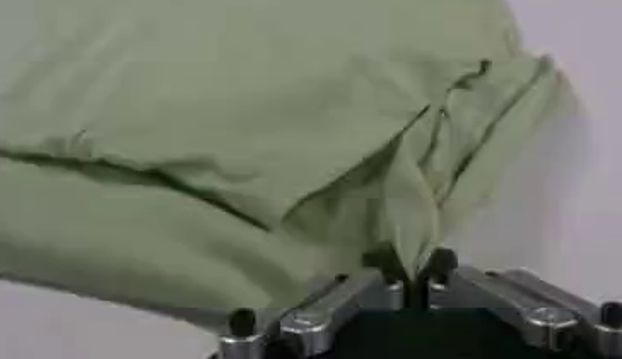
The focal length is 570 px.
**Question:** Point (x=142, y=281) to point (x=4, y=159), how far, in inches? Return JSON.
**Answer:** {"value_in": 3.6}

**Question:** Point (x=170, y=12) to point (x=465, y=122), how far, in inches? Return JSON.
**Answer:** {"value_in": 7.6}

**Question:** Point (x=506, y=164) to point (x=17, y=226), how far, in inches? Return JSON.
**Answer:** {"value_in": 8.8}

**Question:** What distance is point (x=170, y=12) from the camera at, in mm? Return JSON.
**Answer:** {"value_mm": 356}

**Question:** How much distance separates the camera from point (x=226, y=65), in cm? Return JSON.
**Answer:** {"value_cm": 32.4}

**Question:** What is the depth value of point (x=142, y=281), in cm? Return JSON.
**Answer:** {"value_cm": 23.4}

